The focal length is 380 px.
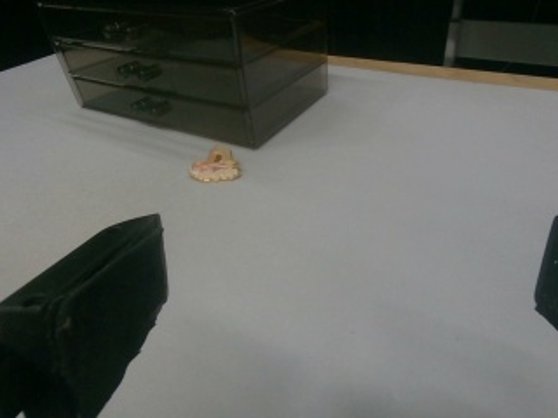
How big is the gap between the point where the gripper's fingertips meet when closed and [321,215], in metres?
0.133

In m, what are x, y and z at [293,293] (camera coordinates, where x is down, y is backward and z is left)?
(0.044, -0.197, -0.008)

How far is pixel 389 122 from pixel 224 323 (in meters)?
0.234

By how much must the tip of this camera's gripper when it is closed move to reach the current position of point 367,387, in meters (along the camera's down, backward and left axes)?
(0.068, -0.043, -0.018)

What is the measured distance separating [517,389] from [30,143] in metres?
0.415

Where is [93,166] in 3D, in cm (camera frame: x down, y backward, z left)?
(-3.5, -32.3, 15.1)

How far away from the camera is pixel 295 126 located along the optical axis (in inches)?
13.59

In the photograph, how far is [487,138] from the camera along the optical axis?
0.975ft

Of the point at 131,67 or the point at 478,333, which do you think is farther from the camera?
the point at 131,67

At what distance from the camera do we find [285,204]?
0.255m

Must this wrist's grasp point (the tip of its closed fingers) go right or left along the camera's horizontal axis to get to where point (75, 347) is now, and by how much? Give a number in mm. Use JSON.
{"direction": "left", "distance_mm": 50}

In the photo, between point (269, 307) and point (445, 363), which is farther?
point (269, 307)

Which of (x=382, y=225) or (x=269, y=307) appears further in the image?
(x=382, y=225)

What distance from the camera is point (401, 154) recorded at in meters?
0.291

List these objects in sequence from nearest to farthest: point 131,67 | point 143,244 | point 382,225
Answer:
point 143,244, point 382,225, point 131,67

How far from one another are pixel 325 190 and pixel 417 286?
0.098 meters

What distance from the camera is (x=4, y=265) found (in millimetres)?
239

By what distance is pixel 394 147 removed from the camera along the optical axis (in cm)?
30.0

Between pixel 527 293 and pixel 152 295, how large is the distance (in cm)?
18.1

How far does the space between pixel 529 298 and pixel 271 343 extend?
0.421 ft

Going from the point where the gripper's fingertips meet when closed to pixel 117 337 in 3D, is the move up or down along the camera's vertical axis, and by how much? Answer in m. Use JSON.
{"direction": "down", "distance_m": 0.017}

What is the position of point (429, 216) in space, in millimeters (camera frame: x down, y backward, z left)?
(5, -230, -95)

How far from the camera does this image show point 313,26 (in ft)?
1.111

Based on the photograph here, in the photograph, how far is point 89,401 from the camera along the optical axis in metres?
0.064

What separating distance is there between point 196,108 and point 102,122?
0.406ft

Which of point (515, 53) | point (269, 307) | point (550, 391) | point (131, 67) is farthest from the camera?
point (515, 53)

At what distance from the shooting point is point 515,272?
190 mm
